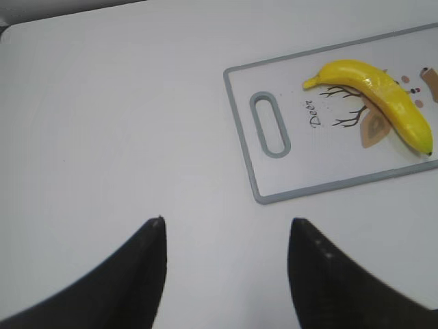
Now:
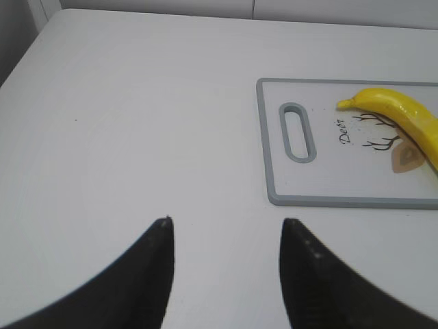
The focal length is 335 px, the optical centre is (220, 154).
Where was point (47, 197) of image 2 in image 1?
[64, 247]
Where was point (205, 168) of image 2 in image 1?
[193, 183]
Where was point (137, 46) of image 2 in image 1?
[96, 57]
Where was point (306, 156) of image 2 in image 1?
[282, 149]
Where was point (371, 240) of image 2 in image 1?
[348, 221]
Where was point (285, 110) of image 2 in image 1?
[255, 101]
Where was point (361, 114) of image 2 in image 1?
[328, 88]
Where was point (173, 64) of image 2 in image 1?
[137, 71]
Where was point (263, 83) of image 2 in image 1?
[230, 75]
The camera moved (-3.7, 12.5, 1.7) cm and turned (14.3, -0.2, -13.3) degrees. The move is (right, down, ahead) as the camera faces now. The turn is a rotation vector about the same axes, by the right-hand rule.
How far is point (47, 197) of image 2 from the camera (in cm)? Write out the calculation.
Same point in image 1: (64, 247)
Lens distortion: small
Without the rotation = (64, 247) rotated by (-14.3, 0.2, 13.3) degrees = (22, 301)
Parallax in y = 301 - 197 = 104 px
Pixels from centre = 301 - 154 = 147 px
Depth = (focal length * move down - pixels from centre * move ahead) / parallax = (335 * 12.5 - 147 * 1.7) / 104 = (4187.5 - 249.9) / 104 = 3937.6 / 104 = 37.9 cm
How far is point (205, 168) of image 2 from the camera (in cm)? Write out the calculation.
Same point in image 1: (193, 183)
Lens distortion: small
Without the rotation = (193, 183) rotated by (-14.3, 0.2, 13.3) degrees = (176, 263)
Parallax in y = 263 - 168 = 95 px
Pixels from centre = 263 - 154 = 109 px
Depth = (focal length * move down - pixels from centre * move ahead) / parallax = (335 * 12.5 - 109 * 1.7) / 95 = (4187.5 - 185.3) / 95 = 4002.2 / 95 = 42.1 cm
